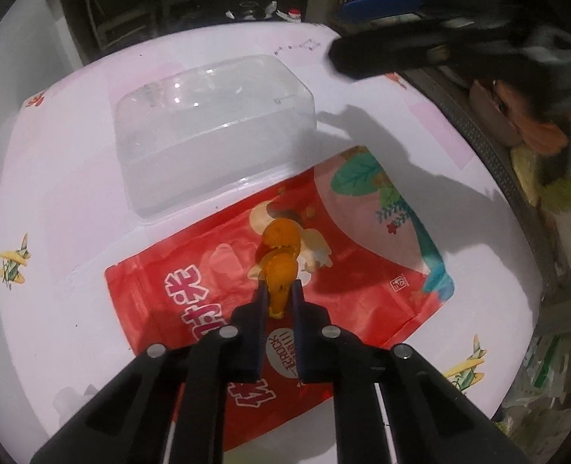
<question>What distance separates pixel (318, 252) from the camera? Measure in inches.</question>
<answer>Around 5.6 in.</answer>
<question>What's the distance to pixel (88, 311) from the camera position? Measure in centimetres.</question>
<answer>Around 10.6 cm.</answer>
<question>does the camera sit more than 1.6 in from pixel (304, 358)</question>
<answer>Yes.</answer>
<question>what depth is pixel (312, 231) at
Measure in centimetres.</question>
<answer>Around 14.7 cm.</answer>
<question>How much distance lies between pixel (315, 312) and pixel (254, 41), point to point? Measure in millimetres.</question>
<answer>Around 319 mm.</answer>
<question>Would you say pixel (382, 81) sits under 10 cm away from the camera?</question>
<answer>No.</answer>
